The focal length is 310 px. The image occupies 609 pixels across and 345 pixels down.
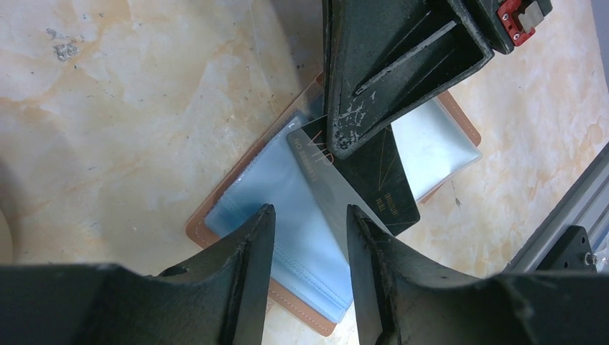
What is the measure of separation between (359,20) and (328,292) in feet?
0.45

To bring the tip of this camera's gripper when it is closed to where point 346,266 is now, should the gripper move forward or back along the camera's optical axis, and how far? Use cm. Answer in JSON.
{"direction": "forward", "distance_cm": 2.9}

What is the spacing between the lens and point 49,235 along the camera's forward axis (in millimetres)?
118

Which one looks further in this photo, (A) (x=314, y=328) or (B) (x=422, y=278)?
(A) (x=314, y=328)

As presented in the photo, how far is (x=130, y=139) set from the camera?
0.13 meters

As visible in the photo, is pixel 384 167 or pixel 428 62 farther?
pixel 384 167

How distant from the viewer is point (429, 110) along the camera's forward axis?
0.643ft

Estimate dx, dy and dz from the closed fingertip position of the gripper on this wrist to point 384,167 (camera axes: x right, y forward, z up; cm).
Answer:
(4.1, 2.0, 2.2)

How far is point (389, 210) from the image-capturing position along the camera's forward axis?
0.575 ft

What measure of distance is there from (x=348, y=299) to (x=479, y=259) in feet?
0.43

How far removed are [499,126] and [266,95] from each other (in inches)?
8.02

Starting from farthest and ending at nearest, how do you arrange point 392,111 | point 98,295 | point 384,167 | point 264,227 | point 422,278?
point 384,167 > point 392,111 > point 264,227 > point 422,278 > point 98,295

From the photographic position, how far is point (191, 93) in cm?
14.2

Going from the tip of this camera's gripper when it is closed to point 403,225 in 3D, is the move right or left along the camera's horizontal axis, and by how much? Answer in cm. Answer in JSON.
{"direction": "right", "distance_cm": 5.4}

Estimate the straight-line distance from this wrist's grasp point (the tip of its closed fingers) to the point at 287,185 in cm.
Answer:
2.0

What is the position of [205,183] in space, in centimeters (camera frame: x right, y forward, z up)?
(-4.9, 14.6, -0.5)

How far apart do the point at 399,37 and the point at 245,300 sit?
111 millimetres

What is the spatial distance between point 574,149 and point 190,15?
37.7 centimetres

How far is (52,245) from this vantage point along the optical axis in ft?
0.39

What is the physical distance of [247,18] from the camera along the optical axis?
15.3cm

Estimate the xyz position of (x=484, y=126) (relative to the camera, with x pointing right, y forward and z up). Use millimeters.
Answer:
(139, 245, 37)

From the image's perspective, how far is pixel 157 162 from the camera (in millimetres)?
136

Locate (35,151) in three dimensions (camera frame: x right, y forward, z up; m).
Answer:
(-0.104, 0.116, 0.008)

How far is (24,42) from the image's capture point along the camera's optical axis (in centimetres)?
11.4

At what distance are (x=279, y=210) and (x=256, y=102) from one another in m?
0.06

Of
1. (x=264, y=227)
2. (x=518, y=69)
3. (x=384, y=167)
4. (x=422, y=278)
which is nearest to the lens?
(x=422, y=278)

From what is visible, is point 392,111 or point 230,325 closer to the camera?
point 230,325
